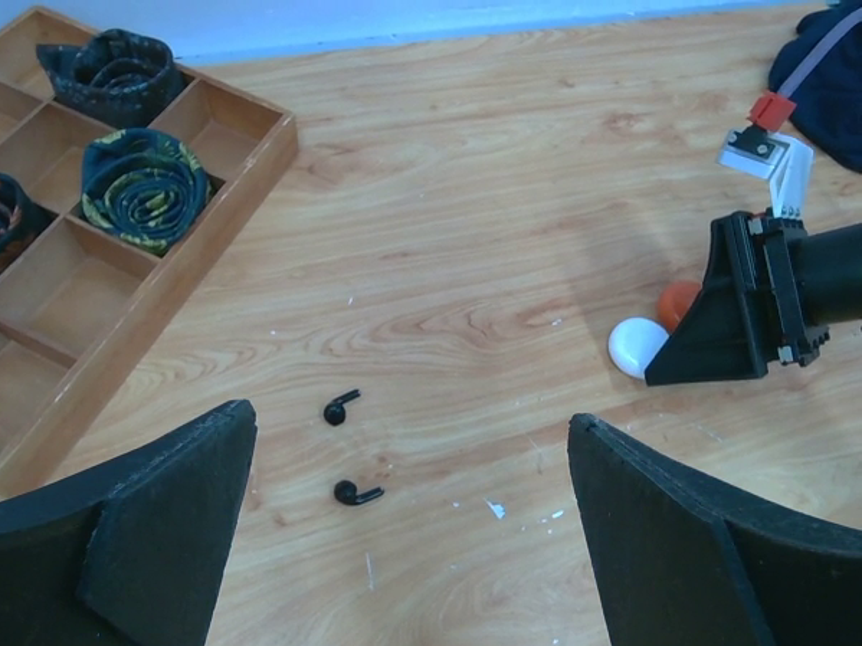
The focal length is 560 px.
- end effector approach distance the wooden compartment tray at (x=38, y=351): 6.3 inches
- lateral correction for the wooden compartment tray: left
